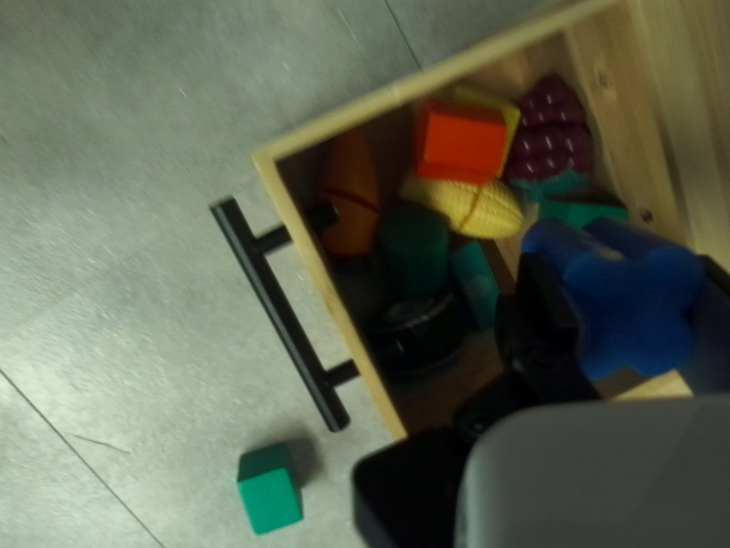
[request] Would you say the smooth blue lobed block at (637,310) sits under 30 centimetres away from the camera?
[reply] Yes.
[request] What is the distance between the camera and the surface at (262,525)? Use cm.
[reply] 34.0 centimetres.
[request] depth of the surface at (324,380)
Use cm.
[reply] 27.4 centimetres.
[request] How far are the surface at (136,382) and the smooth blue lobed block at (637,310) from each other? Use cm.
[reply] 30.3 centimetres.
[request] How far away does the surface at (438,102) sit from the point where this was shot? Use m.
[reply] 0.269 metres.
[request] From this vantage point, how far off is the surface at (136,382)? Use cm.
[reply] 34.3 centimetres.
